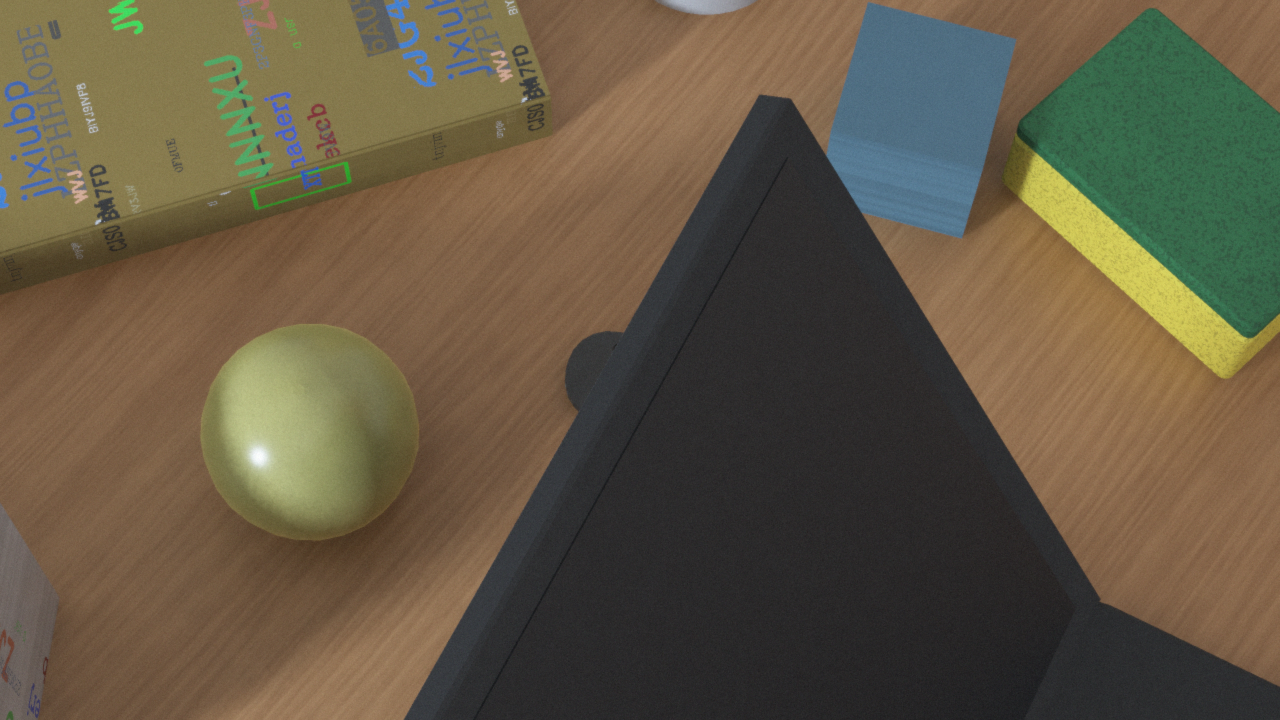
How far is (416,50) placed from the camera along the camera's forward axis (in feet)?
2.352

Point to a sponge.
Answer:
[1164, 186]

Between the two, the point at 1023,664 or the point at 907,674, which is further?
the point at 1023,664

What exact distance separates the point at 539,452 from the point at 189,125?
0.134m

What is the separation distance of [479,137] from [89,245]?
11.3cm

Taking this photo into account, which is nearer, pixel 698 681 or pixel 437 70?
pixel 698 681

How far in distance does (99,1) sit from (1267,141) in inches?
12.99

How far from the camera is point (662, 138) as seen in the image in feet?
2.403

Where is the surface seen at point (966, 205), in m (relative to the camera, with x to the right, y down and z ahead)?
(0.091, -0.043, 0.703)

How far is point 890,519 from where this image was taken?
57.7 cm

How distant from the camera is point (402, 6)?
0.722 metres

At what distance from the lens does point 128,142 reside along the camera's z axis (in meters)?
0.704

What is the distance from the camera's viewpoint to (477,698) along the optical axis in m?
0.473

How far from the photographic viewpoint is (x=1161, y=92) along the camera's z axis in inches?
27.61

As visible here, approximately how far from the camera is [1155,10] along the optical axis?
0.712 m

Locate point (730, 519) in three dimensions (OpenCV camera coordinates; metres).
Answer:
(0.019, 0.033, 0.527)

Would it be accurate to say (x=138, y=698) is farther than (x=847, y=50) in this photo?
No

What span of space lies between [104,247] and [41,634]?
11.3cm
